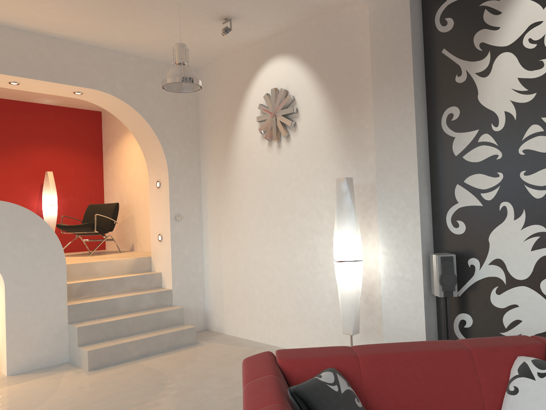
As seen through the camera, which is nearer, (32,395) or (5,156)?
(32,395)

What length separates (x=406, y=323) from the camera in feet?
12.9

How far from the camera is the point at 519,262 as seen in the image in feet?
11.5

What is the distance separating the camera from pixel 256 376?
2.26 metres

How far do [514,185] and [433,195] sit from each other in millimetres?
645

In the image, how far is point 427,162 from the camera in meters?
3.97

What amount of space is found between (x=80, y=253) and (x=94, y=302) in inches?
108

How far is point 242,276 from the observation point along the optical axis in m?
5.77

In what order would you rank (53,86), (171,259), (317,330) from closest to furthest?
(317,330) < (53,86) < (171,259)

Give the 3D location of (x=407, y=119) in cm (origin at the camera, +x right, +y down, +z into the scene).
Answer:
(112, -71, 392)

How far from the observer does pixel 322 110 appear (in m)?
4.84

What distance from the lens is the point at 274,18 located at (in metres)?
4.87

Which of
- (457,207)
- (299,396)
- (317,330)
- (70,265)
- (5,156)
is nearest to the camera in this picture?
(299,396)

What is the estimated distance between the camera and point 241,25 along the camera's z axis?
501 cm

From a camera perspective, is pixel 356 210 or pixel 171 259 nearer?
pixel 356 210

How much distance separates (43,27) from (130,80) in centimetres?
111

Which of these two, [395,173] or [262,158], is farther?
[262,158]

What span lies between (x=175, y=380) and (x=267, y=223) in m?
1.97

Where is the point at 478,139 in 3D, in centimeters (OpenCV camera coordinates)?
(161, -51, 370)

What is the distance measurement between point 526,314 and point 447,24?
7.69 ft

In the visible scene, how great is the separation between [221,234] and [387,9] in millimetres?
3322

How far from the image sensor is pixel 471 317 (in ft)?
12.3

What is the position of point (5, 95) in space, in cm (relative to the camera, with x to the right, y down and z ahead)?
(-413, -169, 728)
